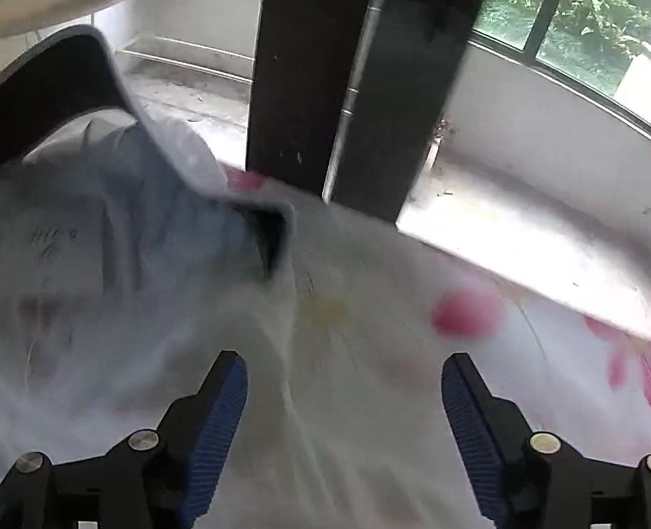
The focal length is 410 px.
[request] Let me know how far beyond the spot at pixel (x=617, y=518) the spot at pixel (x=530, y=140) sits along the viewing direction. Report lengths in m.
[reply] 1.403 metres.
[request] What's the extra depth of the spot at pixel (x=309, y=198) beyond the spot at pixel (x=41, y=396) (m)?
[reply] 0.118 metres.
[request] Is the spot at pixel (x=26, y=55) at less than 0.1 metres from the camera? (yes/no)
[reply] No.
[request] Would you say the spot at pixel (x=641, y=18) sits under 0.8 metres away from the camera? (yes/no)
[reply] No.
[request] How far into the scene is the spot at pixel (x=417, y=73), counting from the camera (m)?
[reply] 0.234 metres.
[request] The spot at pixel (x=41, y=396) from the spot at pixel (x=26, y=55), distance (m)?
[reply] 0.174 metres.
